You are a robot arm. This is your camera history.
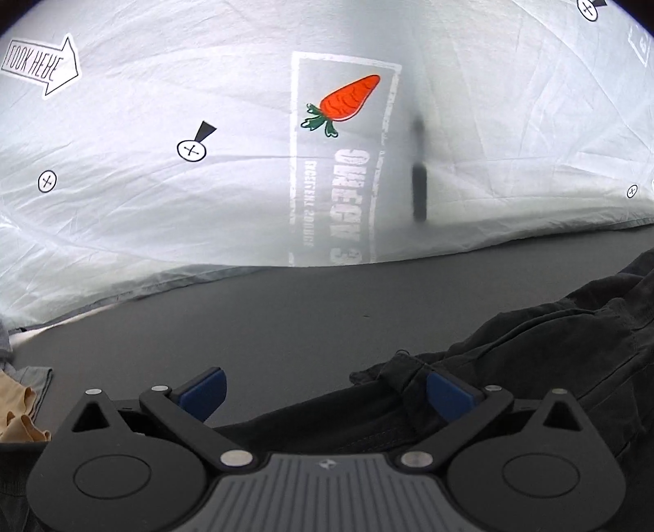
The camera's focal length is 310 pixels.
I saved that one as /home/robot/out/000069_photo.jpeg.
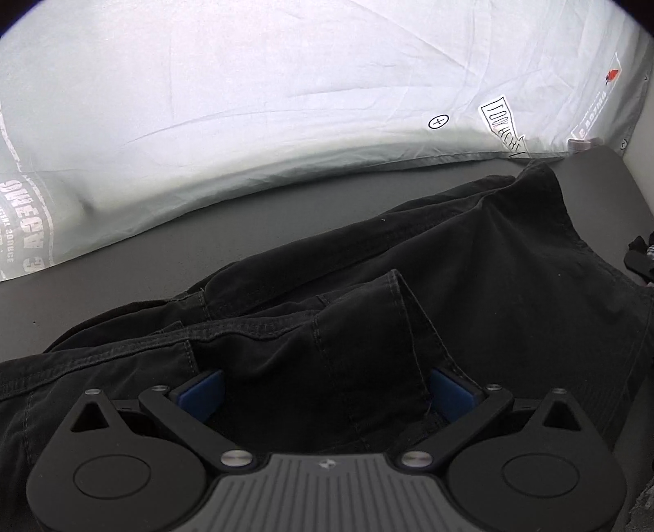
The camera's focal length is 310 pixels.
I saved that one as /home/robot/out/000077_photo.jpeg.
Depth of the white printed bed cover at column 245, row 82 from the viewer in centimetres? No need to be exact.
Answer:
The white printed bed cover at column 245, row 82 sits about 17 cm away.
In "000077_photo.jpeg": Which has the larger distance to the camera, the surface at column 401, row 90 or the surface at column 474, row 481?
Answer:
My answer is the surface at column 401, row 90.
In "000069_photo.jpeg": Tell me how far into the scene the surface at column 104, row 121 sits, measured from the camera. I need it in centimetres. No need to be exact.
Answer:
The depth is 18 cm.
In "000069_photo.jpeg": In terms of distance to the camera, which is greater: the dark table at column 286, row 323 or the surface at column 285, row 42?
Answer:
I'd go with the dark table at column 286, row 323.
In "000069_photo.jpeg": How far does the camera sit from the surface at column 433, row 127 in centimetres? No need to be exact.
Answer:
21 cm from the camera.
